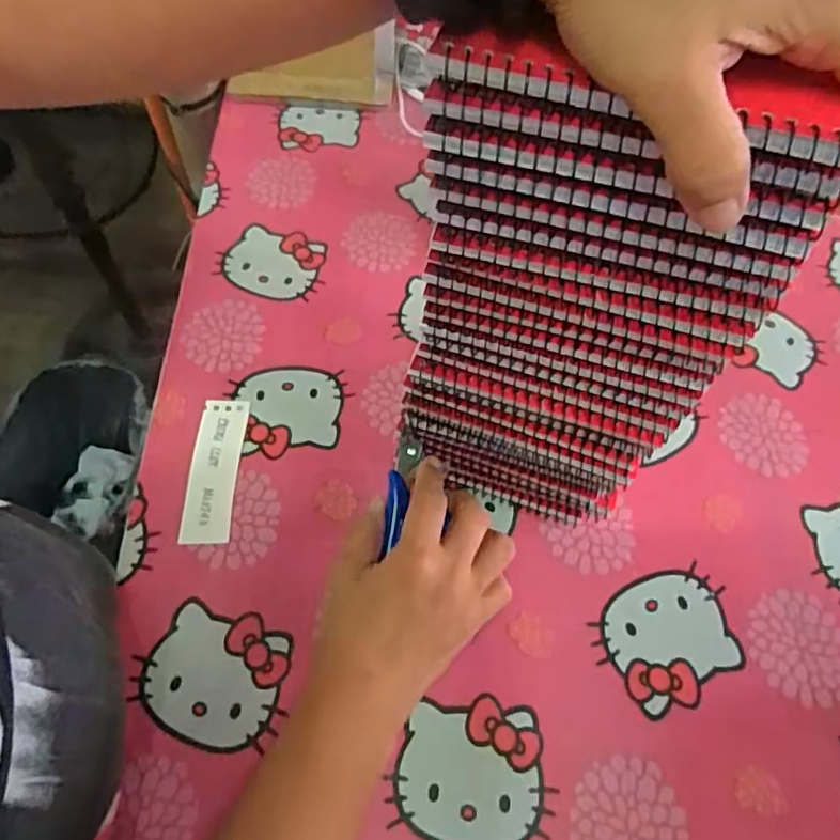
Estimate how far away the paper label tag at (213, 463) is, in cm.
43.1
